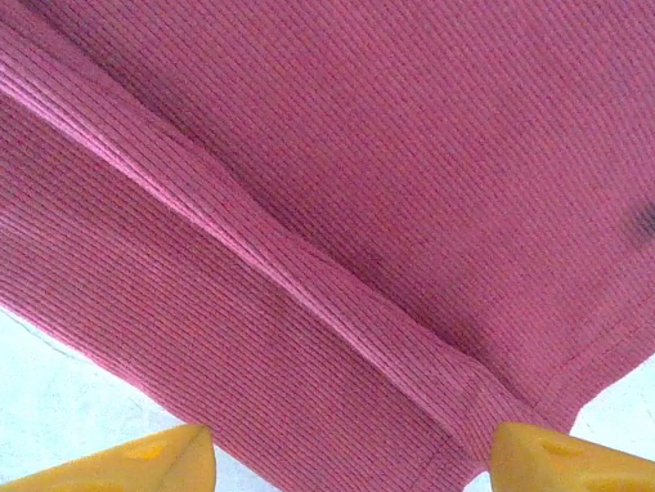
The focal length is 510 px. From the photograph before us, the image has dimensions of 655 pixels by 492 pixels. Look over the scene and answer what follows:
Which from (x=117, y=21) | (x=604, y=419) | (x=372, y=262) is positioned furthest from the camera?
(x=604, y=419)

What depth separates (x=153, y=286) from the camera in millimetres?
127

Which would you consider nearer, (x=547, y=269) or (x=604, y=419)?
(x=547, y=269)

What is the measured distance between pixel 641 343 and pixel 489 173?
0.078 metres

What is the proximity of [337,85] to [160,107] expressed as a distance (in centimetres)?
3.9

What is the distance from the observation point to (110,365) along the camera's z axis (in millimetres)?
132

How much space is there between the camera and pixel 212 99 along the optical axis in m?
0.112

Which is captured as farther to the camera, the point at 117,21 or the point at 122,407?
the point at 122,407

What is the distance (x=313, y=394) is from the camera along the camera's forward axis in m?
0.145

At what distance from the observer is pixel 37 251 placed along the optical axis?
121 mm

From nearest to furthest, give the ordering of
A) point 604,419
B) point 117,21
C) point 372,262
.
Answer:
point 117,21 → point 372,262 → point 604,419

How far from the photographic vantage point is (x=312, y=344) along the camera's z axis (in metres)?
0.139

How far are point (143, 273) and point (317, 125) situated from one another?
56 millimetres

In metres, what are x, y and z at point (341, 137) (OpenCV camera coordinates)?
(0.003, -0.025, 0.119)

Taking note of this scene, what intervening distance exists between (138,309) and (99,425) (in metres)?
0.039

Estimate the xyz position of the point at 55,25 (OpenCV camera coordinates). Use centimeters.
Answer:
(-5.5, -4.4, 10.4)

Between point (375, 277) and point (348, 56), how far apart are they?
55 millimetres

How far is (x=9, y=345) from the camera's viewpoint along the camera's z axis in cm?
12.9

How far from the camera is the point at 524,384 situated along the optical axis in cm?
15.2

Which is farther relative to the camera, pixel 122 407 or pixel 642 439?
pixel 642 439

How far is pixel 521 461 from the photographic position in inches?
3.02

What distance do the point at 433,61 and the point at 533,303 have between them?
0.239 feet

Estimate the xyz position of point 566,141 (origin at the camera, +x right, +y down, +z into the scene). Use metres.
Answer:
(0.060, -0.026, 0.124)
